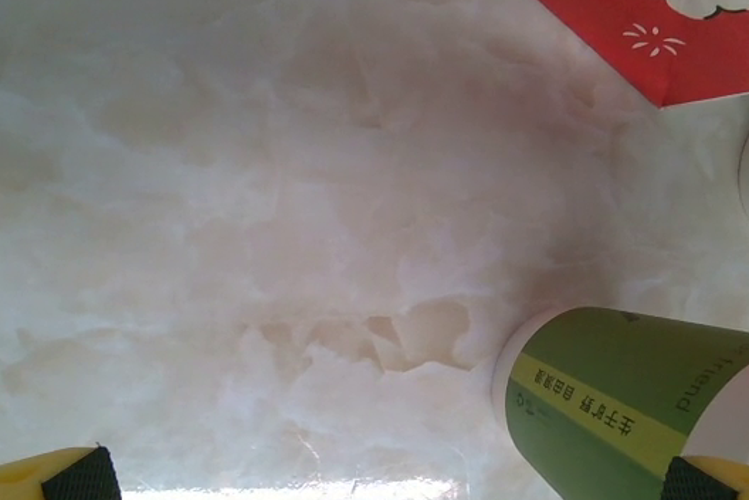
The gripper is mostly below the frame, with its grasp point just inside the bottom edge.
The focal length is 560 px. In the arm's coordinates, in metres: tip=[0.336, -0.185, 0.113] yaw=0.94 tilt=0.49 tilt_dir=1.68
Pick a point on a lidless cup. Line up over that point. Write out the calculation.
Lidless cup: pixel (622, 399)
Where the gripper would land: (278, 341)
Gap right in the image ≈ 0.077 m
Gap up in the image ≈ -0.005 m
Image right, in the arm's axes = (cos(yaw), sin(yaw)) = (cos(0.94), sin(0.94)) = (0.590, 0.808)
Image up, in the arm's axes = (-sin(yaw), cos(yaw)) = (-0.808, 0.590)
Move = gap right × image right + gap up × image up = 0.077 × (0.590, 0.808) + (-0.005) × (-0.808, 0.590) = (0.049, 0.059) m
New position = tip + move = (0.336, -0.185) + (0.049, 0.059) = (0.385, -0.126) m
Length of the move = √(0.049² + 0.059²) = 0.077 m
Lined up before the move (within 0.02 m)? 0.077 ≥ 0.02, so no
